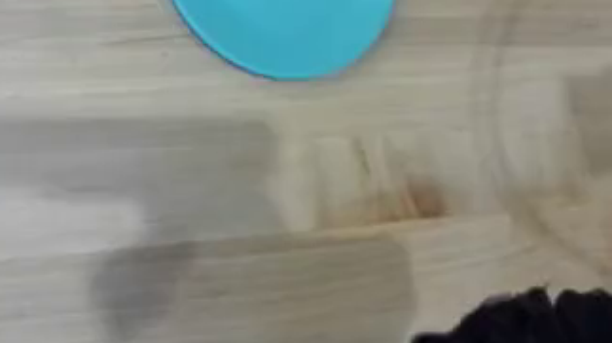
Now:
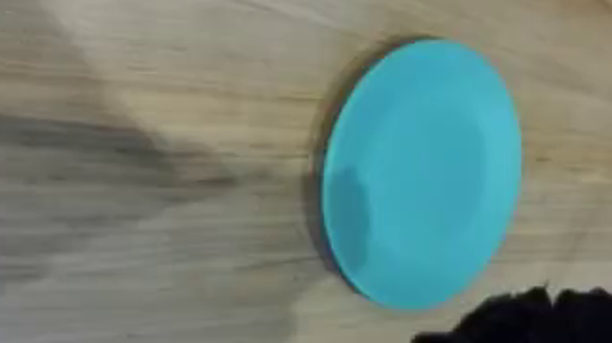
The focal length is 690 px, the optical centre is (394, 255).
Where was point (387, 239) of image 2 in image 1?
[250, 15]
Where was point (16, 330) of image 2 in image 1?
out of view
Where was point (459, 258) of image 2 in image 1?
[343, 32]
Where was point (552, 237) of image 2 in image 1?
[476, 19]
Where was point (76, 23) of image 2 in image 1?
out of view
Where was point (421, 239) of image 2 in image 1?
[292, 15]
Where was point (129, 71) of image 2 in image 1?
out of view
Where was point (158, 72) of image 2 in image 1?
out of view
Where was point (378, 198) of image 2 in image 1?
out of view
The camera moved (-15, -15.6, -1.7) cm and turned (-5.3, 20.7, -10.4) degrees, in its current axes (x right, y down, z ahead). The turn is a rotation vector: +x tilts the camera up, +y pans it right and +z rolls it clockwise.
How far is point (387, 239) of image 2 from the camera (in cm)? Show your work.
Match in image 1: (250, 15)
Lens distortion: small
Without the rotation = (250, 15) rotated by (5.3, -20.7, 10.4) degrees = (8, -154)
Parallax in y = -154 - 239 = -393 px
Pixels from centre = -154 - 255 = -409 px
Depth = (focal length * move down - pixels from centre * move ahead) / parallax = (690 * (-15.6) - (-409) * (-1.7)) / (-393) = (-10764 - 695.3) / (-393) = -11459.3 / (-393) = 29.2 cm
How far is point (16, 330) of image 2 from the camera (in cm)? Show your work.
Match in image 1: out of view, so can't triangulate
Depth by eye: about 20.6 cm
